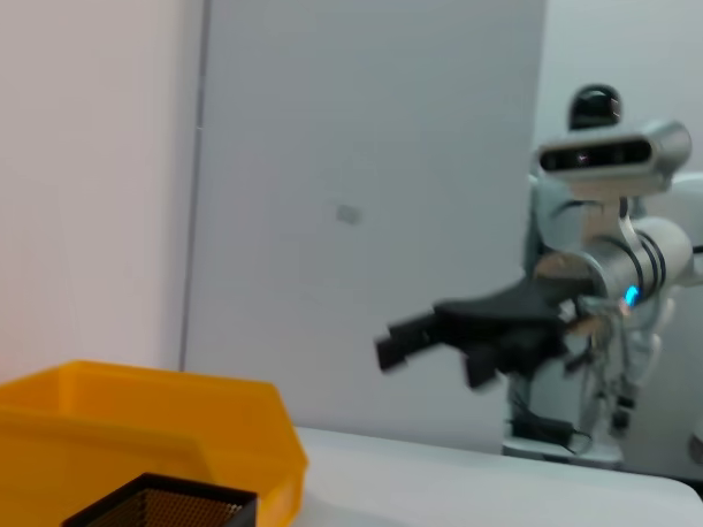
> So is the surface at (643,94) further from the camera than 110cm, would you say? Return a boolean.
true
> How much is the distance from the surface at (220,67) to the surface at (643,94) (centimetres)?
The distance is about 219.1cm.
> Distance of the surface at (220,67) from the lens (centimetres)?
Approximately 86.5cm.
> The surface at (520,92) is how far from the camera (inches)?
Depth: 31.3in.
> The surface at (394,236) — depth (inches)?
About 32.8in from the camera.
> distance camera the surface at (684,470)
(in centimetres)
The depth is 281.3cm.
